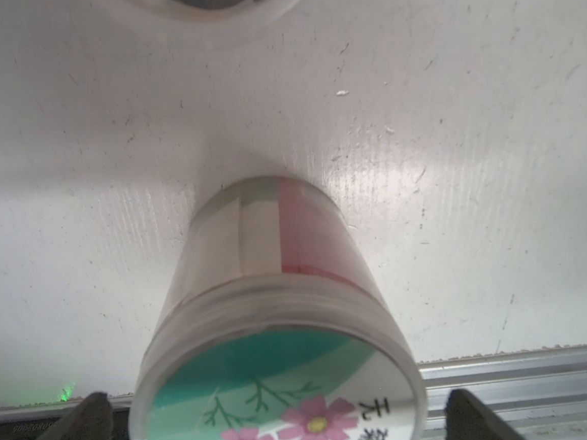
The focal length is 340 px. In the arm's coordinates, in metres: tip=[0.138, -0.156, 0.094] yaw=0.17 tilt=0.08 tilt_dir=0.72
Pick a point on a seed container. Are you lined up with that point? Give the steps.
Seed container: pixel (276, 353)
Where the gripper would land: (259, 395)
Offset right in the picture ≈ 0.004 m
Offset up in the picture ≈ 0.020 m
Picture right, in the arm's axes = (cos(yaw), sin(yaw)) = (cos(0.17), sin(0.17)) = (0.986, 0.169)
Picture up, in the arm's axes = (-sin(yaw), cos(yaw)) = (-0.169, 0.986)
Move = offset right × picture right + offset up × picture up = 0.004 × (0.986, 0.169) + 0.020 × (-0.169, 0.986) = (0.001, 0.020) m
Goal = tip + move = (0.138, -0.156) + (0.001, 0.020) = (0.139, -0.136) m
Distance to move = √(0.001² + 0.020²) = 0.02002 m
Lined up (within 0.02 m)? 0.02002 ≥ 0.02, so no
